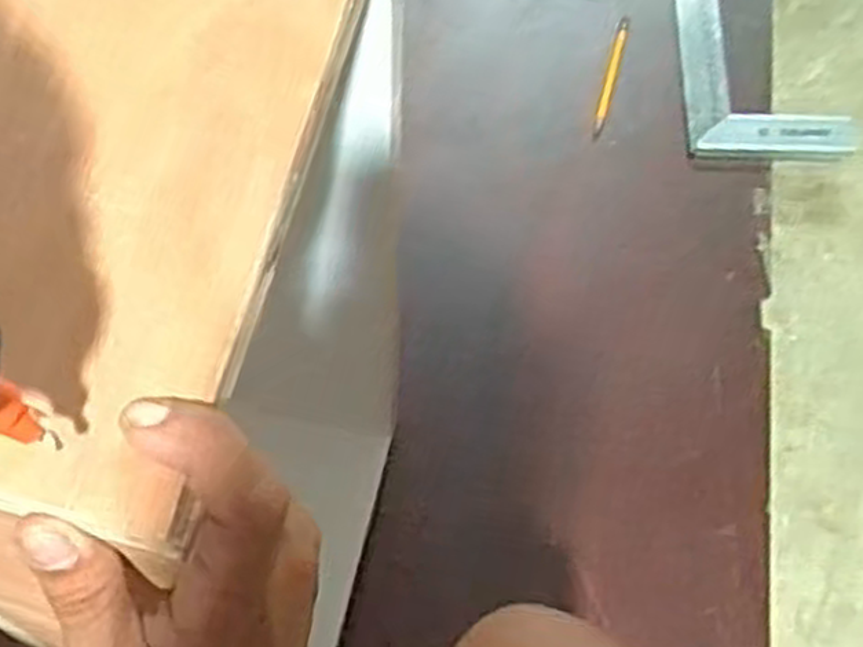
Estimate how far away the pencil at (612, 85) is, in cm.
95.9
